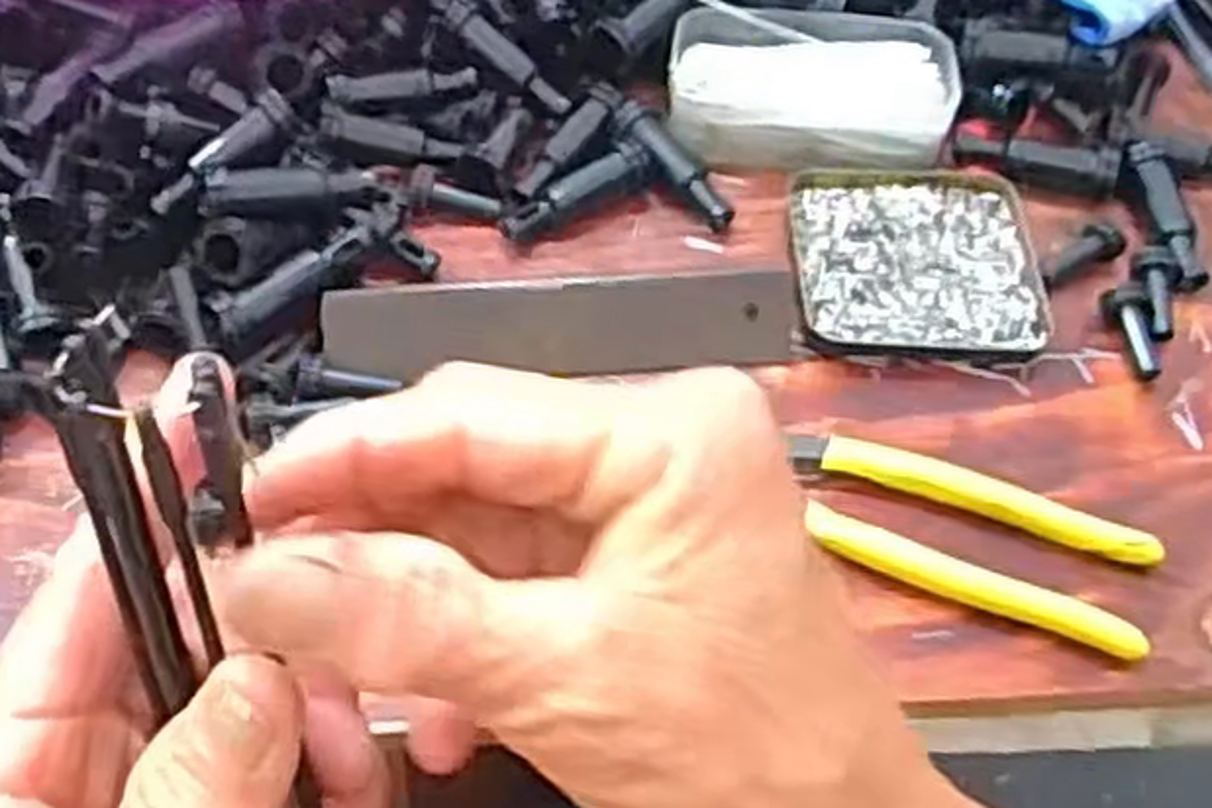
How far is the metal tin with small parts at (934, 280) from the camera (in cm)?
55.1
